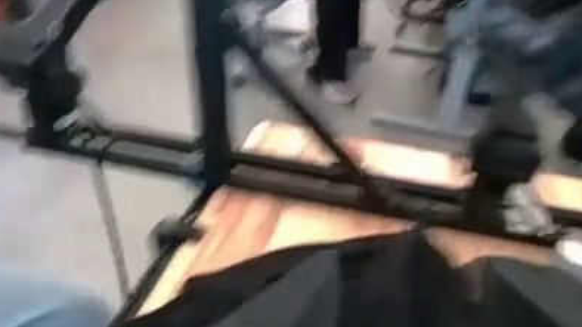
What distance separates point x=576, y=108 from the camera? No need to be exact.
Approx. 31 cm.
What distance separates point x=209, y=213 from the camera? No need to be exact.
Approx. 63 cm.
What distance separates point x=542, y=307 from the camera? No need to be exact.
Approx. 7 cm.
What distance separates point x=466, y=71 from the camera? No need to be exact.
Approx. 218 cm.
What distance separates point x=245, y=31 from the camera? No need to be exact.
Approx. 56 cm.
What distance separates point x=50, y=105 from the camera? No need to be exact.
Approx. 69 cm.
